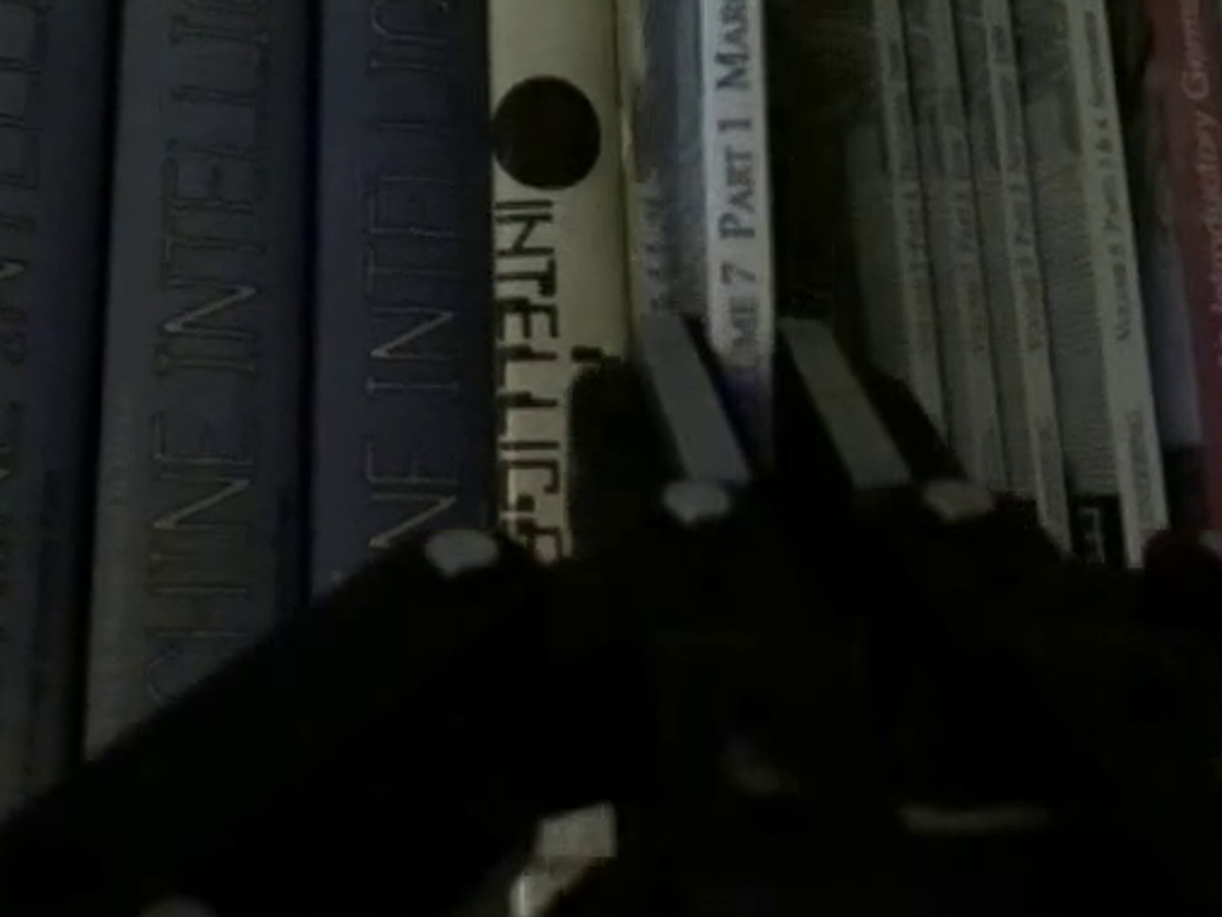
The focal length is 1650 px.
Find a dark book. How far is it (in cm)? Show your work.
Pixel: (208, 220)
Endpoints: (113, 172), (305, 180)
Apparent span = √((305 − 113)² + (180 − 172)²) = 192 px
True span ≈ 3.7 cm
Depth = focal length × true span / apparent span = 1650 × 3.7 / 192 = 31.8 cm
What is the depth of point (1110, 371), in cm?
29.6
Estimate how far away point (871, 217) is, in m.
0.325
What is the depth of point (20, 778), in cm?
27.6
